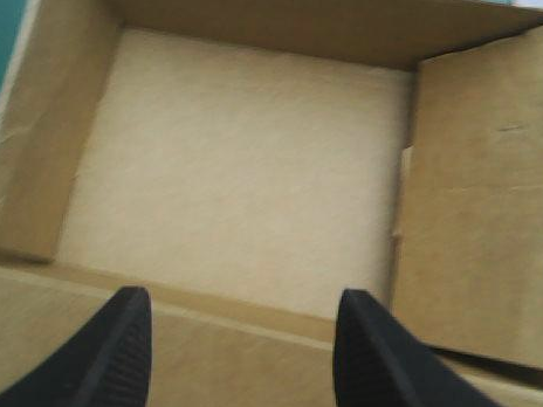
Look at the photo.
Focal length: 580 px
Q: How far into the scene is the box at pixel (238, 170), counting from the camera? Measure in millimetres.
A: About 387 millimetres
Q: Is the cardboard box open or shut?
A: The cardboard box is open.
Q: Judging from the image, how far is pixel (281, 125) from the box at pixel (238, 170)? Measure in millimetres.
A: About 43 millimetres
Q: Pixel (101, 20) is how far from the camera? Measure in millimetres.
A: About 374 millimetres
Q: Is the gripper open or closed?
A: The gripper is open.
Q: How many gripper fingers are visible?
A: Two fingers.
Q: What's the length of the vector from pixel (112, 6) to pixel (501, 299)? Measure in millimetres.
A: About 296 millimetres
